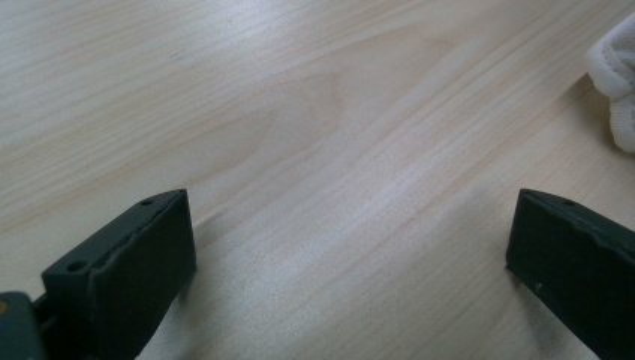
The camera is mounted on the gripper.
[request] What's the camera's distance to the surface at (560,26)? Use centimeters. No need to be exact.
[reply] Depth: 14 centimeters.
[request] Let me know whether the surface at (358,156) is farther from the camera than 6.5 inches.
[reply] No.
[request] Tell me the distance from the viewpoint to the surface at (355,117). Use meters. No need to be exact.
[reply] I'd say 0.12 meters.
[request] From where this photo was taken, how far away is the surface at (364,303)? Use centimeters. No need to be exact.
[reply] It's about 10 centimeters away.
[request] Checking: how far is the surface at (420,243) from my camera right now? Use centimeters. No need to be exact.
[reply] 10 centimeters from the camera.
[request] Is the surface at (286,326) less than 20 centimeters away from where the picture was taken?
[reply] Yes.
